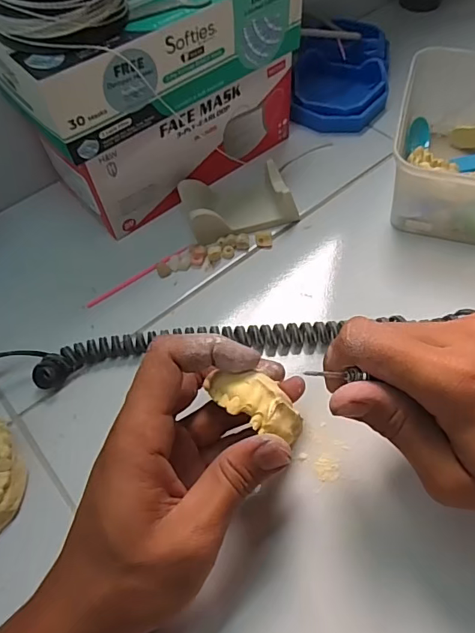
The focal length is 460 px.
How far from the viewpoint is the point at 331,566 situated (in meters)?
0.25

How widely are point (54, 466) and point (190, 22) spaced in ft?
0.97

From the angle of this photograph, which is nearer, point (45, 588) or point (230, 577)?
point (45, 588)

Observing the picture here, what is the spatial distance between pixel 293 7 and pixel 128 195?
0.617 feet

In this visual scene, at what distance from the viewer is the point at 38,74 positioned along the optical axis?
0.27 metres

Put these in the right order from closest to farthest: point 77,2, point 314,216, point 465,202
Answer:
point 77,2 → point 465,202 → point 314,216

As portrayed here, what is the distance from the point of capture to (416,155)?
1.193 ft

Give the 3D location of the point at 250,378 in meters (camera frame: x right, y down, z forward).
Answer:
(0.007, 0.032, 0.236)

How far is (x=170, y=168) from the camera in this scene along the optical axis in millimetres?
376

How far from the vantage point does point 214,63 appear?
331 mm

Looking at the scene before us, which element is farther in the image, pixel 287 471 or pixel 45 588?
pixel 287 471

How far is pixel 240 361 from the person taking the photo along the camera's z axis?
0.23 meters

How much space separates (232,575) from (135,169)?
284mm

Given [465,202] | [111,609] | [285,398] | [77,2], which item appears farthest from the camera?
[465,202]

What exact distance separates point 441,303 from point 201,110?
0.24 m

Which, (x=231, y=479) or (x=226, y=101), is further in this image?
(x=226, y=101)

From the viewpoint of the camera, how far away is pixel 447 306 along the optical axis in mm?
360

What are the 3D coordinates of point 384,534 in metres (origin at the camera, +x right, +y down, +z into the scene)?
(0.083, 0.122, 0.257)

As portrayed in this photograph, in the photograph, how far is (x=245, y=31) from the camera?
331 mm

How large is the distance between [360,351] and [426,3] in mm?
542

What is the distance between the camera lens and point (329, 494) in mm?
272

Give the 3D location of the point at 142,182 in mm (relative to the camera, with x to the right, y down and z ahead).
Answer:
(-74, -106, 366)

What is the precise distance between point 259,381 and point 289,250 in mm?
173
